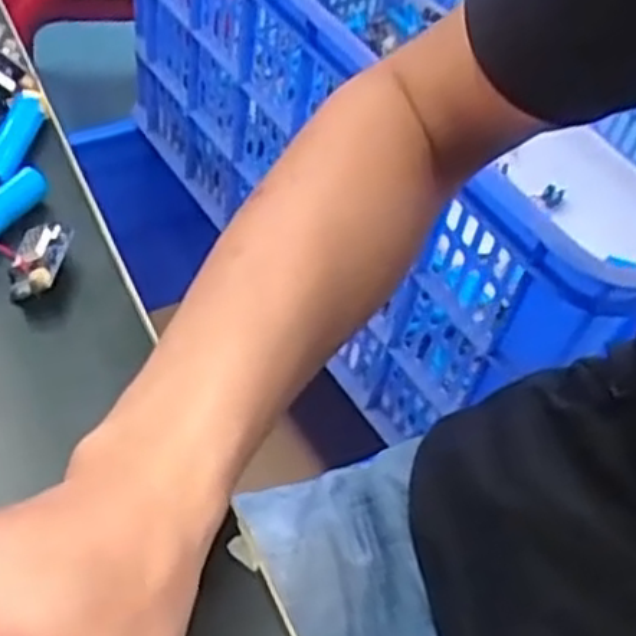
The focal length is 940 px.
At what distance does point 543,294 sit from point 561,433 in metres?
0.151

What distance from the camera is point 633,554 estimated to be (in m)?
0.401

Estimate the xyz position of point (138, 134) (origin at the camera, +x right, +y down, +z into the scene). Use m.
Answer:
(-0.186, -0.190, 0.969)

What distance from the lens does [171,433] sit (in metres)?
0.256

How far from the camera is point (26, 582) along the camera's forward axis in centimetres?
19.4

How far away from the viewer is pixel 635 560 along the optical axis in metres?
0.401

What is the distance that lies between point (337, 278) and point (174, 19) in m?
0.571

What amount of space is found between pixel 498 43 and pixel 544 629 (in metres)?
0.238

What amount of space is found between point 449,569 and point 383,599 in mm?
60

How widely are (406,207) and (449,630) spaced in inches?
7.48

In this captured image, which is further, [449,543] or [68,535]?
[449,543]

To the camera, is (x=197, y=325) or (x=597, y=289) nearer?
(x=197, y=325)

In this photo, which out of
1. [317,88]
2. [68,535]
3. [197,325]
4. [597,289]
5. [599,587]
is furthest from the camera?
[317,88]

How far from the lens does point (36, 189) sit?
358mm

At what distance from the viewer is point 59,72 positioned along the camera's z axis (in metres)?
1.460

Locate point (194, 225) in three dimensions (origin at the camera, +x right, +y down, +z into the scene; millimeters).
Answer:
(-137, -103, 1043)

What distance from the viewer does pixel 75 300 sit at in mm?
353

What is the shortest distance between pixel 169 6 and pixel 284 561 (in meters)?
0.547

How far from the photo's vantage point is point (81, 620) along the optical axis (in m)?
0.197

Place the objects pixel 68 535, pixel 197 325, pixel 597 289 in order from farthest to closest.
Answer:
pixel 597 289 → pixel 197 325 → pixel 68 535

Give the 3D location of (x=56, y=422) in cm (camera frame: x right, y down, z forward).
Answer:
(-9.0, 3.6, 31.5)

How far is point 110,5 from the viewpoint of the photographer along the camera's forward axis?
4.472 feet

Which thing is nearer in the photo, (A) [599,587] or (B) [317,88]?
(A) [599,587]
